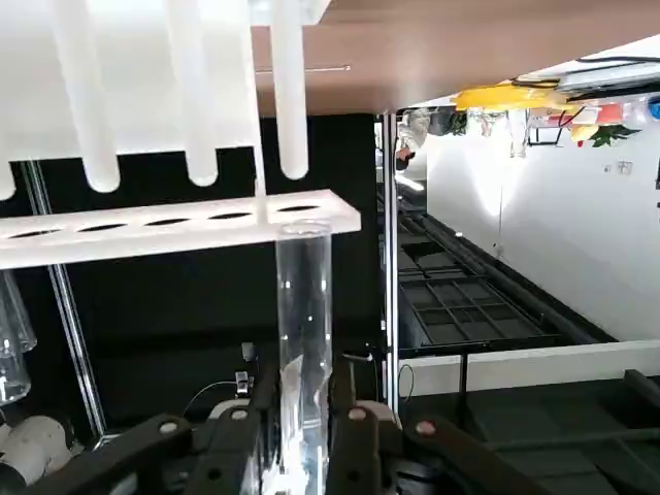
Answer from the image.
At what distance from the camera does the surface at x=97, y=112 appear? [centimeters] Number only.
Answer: 13.6
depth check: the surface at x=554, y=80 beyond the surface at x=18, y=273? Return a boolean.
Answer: False
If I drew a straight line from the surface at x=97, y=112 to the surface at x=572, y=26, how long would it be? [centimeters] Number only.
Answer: 29.9
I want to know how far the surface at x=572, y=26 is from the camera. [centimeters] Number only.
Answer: 27.1
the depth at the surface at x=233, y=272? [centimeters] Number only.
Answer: 141.2
